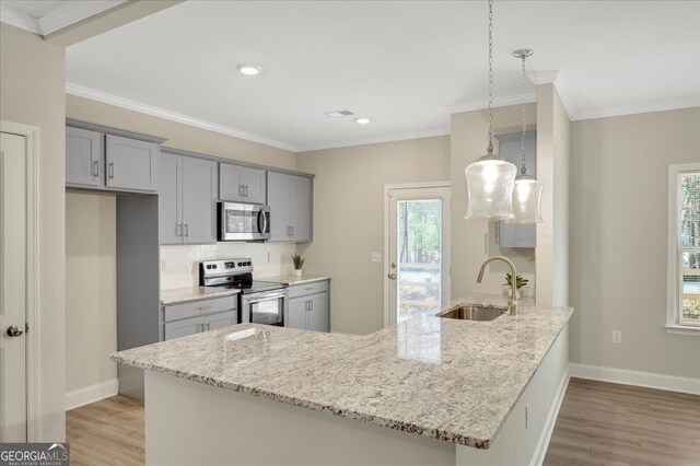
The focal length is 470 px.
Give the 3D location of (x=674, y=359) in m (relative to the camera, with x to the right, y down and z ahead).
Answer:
(2.96, 1.15, 4.30)

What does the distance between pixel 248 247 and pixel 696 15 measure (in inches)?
179

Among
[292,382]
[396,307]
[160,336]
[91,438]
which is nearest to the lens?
[292,382]

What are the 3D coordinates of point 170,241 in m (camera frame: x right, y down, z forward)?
(-1.62, 0.07, 4.24)

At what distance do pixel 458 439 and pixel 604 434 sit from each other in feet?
9.15

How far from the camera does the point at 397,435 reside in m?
1.44

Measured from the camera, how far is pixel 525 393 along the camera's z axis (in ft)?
7.70

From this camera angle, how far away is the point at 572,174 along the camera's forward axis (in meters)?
4.71

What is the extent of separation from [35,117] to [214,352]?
179cm

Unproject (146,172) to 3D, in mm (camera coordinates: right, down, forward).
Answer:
(-1705, -507, 3938)

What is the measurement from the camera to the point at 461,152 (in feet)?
14.9

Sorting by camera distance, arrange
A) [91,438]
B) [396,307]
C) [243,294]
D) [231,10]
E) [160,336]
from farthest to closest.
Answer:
1. [396,307]
2. [243,294]
3. [160,336]
4. [91,438]
5. [231,10]

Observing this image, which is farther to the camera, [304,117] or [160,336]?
[304,117]

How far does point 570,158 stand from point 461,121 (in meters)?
1.20

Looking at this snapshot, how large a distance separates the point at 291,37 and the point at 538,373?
2527 millimetres

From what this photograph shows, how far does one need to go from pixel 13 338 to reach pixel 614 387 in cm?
473

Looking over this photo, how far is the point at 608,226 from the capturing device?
456 centimetres

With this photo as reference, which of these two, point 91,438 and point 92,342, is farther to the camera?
point 92,342

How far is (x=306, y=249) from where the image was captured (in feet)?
20.8

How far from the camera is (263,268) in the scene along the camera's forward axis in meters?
5.83

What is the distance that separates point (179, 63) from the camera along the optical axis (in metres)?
3.40

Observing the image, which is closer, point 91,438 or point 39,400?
point 39,400

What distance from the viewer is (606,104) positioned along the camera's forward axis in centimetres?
440
